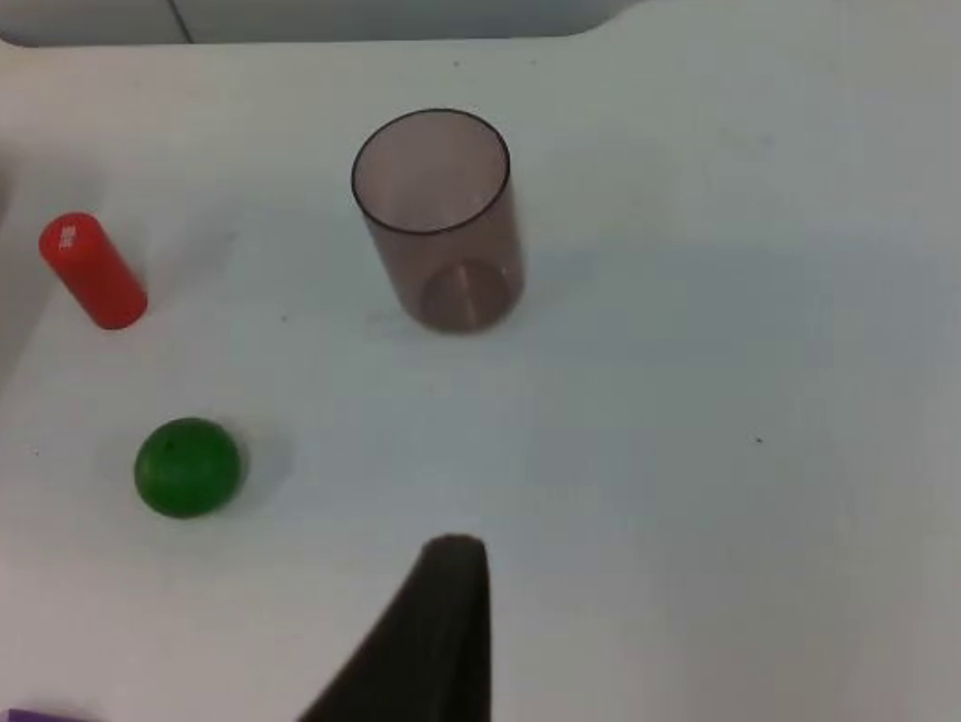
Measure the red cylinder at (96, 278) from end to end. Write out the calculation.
Actual span ≈ 6.6 cm
Opposite edges: (57, 220), (129, 325)
Span in pixels = sqrt((129 - 57)^2 + (325 - 220)^2) = 127 px
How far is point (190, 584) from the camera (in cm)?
49.4
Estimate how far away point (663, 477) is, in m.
0.500
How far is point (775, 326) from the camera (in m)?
0.539
